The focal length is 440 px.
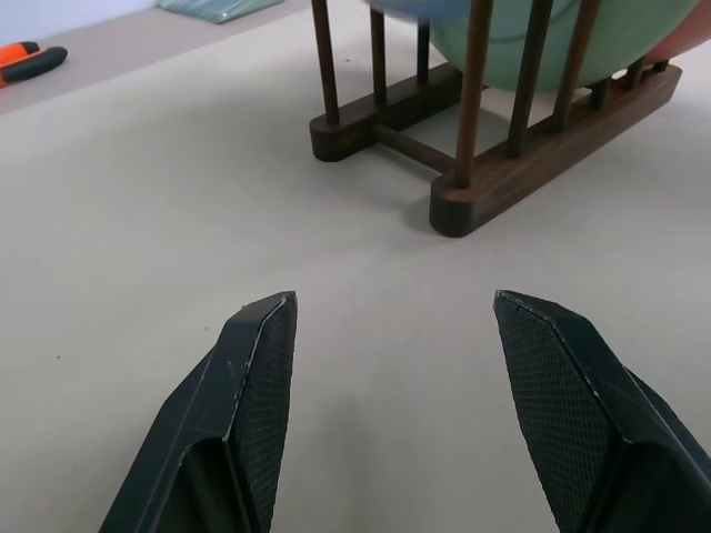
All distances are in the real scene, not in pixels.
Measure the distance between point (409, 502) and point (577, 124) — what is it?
20.7 centimetres

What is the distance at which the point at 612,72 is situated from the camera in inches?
8.36

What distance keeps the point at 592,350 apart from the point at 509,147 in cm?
15.6

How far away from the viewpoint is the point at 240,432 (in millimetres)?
62

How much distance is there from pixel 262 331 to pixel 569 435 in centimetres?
5.3

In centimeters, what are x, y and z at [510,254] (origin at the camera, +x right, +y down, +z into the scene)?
(6.6, -0.6, 18.5)

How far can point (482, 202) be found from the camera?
0.19 m

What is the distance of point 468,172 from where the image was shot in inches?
7.33

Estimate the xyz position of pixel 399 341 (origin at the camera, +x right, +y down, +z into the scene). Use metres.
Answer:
(0.015, 0.025, 0.149)

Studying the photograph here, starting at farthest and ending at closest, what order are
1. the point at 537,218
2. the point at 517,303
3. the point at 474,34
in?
1. the point at 537,218
2. the point at 474,34
3. the point at 517,303

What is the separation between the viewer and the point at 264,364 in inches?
2.94

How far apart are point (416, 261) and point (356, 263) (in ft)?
0.08

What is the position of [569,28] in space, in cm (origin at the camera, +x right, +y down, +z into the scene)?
(9.7, -11.0, 19.5)

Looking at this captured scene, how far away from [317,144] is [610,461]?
0.712ft

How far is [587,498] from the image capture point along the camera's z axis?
65mm

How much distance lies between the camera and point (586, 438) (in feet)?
0.21

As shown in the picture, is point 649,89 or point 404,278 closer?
point 404,278

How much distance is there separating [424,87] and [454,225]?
12.6cm

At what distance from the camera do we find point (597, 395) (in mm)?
63

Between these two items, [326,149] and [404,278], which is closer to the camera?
[404,278]

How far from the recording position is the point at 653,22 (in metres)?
0.18

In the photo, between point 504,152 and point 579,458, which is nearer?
point 579,458

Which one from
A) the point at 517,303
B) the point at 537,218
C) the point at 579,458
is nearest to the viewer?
the point at 579,458
